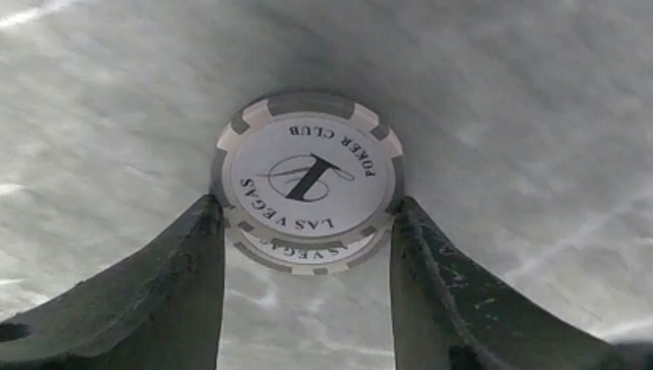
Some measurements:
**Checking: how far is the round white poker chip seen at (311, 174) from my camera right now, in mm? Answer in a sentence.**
Looking through the camera, the round white poker chip seen at (311, 174) is about 139 millimetres away.

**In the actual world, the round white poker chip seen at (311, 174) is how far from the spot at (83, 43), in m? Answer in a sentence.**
distance from the round white poker chip seen at (311, 174) to the spot at (83, 43) is roughly 0.05 metres

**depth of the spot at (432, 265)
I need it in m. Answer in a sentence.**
The spot at (432, 265) appears at a camera distance of 0.10 metres.

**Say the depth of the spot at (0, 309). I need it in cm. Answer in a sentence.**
Relative to the camera, the spot at (0, 309) sits at a depth of 18 centimetres.

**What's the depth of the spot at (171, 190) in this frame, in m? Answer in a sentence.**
In camera coordinates, the spot at (171, 190) has a depth of 0.15 metres.

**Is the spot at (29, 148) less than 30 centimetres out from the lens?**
Yes

